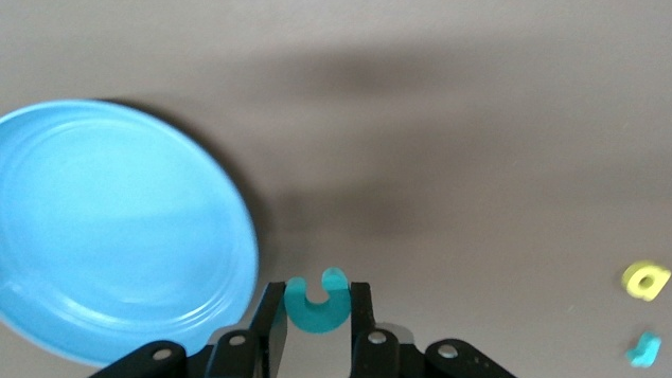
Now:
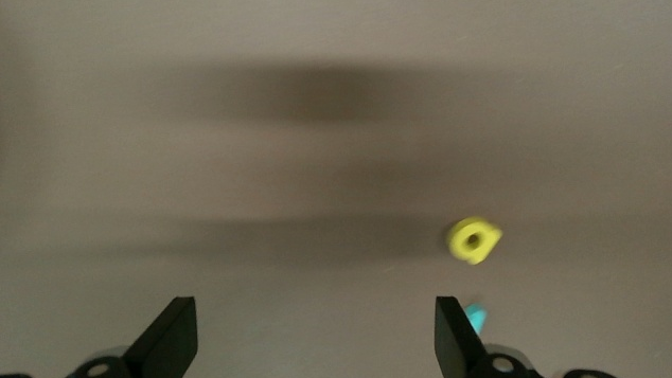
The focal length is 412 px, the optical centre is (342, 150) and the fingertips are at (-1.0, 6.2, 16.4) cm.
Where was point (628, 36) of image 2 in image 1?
out of view
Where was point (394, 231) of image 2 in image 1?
[575, 277]
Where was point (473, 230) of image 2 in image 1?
[645, 273]
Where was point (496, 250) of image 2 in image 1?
[666, 287]
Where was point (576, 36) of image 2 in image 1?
out of view
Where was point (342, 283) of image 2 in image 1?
[532, 321]
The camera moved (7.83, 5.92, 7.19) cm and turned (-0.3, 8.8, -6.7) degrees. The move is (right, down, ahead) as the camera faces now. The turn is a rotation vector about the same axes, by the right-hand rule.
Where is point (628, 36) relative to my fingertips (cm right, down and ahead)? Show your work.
Match in image 1: out of view, so can't triangulate
Depth by eye ≈ 21.8 cm
Right of the camera ≈ 15.3 cm
Down from the camera ≈ -6.1 cm
Offset = (right, down, depth) − fingertips = (15.3, -6.1, 21.8) − (-1.0, 6.2, 16.4) = (16.3, -12.3, 5.4) cm
Would closing now pinch that exact spot? no
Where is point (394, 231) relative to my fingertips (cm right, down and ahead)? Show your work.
Match in image 1: (575, 277)
Lens distortion: small
With the camera's turn undone = (575, 277) rotated by (0.3, -8.8, 6.7) degrees = (483, 287)
Parallax in x = 483 − 394 = 89 px
Pixels from centre = 483 − 342 = 141 px
Depth = (focal length × move right − pixels from centre × move ahead) / parallax = (412 × 7.83 − 141 × 7.19) / 89 = (3225.96 − 1013.79) / 89 = 2212.17 / 89 = 24.9 cm
Right of the camera = (x − centre x) × depth / focal length = (394 − 342) × 24.9 / 412 = 3.1 cm
Down from the camera = (y − centre y) × depth / focal length = (231 − 150) × 24.9 / 412 = 4.9 cm
Offset = (right, down, depth) − fingertips = (3.1, 4.9, 24.9) − (-1.0, 6.2, 16.4) = (4.1, -1.3, 8.5) cm
Would closing now pinch that exact spot? no
